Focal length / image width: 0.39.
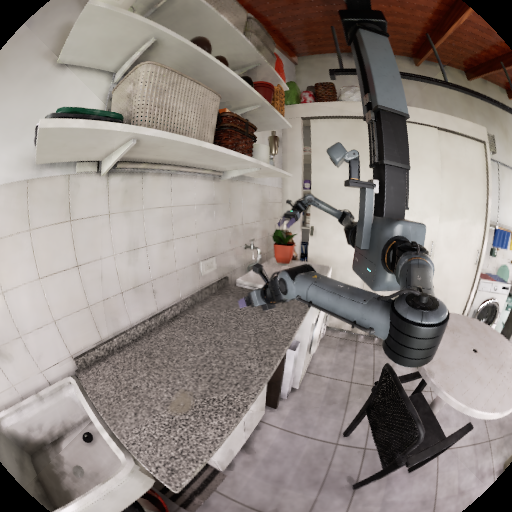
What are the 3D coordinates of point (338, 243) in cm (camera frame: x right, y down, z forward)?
(81.4, -12.3, 183.6)

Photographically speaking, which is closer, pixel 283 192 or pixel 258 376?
pixel 258 376

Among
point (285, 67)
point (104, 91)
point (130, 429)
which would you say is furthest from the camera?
point (285, 67)

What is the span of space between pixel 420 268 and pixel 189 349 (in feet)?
2.536

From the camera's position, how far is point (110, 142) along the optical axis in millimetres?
343

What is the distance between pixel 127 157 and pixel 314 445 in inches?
68.82

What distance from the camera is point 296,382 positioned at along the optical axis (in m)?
1.263

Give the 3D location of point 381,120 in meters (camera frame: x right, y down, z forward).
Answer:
(0.461, -0.498, 0.504)

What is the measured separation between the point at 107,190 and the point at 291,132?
180.4cm

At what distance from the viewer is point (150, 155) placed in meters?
0.548

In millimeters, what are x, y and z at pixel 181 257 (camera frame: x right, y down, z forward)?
(-358, 7, 906)

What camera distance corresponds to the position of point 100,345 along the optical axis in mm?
530

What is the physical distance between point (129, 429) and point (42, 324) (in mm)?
423

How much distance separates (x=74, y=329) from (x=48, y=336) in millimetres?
110

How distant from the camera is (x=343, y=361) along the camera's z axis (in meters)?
1.543

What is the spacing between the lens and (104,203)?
0.526 m

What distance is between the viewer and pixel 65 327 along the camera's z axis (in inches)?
16.33

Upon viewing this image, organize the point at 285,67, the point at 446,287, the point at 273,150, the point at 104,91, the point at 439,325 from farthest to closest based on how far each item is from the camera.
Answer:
the point at 285,67, the point at 446,287, the point at 273,150, the point at 104,91, the point at 439,325

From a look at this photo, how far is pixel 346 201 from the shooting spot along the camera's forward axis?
169.9 centimetres

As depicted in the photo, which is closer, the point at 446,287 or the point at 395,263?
the point at 395,263

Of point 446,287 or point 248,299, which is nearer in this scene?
point 248,299

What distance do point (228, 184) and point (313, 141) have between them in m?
1.151

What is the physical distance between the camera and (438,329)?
6.37 inches
